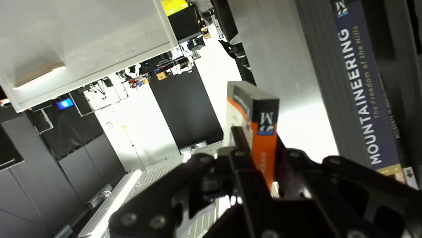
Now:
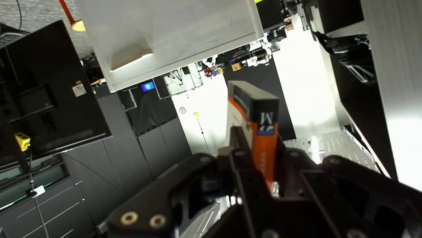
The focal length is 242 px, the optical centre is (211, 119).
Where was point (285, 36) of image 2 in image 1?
[203, 44]
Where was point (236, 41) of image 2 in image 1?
[152, 50]
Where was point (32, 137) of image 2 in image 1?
out of view
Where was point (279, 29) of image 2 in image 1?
[197, 38]
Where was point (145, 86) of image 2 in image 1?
[62, 103]
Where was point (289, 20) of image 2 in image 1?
[206, 30]
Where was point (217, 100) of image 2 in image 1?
[146, 110]
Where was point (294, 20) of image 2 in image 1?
[211, 30]
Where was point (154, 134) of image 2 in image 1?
[78, 155]
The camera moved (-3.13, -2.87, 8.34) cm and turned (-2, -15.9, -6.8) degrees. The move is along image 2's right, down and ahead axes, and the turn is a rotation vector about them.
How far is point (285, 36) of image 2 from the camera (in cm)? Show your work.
In image 1: (203, 44)
Lens distortion: small
Corrected for the turn = (203, 44) rotated by (2, 15.9, 6.8) degrees = (282, 35)
Shift in x = 282 - 285 = -3 px, too small to triangulate
Depth ≈ 550.8 cm
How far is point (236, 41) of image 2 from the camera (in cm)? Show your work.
In image 1: (152, 50)
Lens distortion: small
Corrected for the turn = (152, 50) rotated by (2, 15.9, 6.8) degrees = (229, 40)
Shift in x = 229 - 236 = -7 px, too small to triangulate
Depth ≈ 138.7 cm
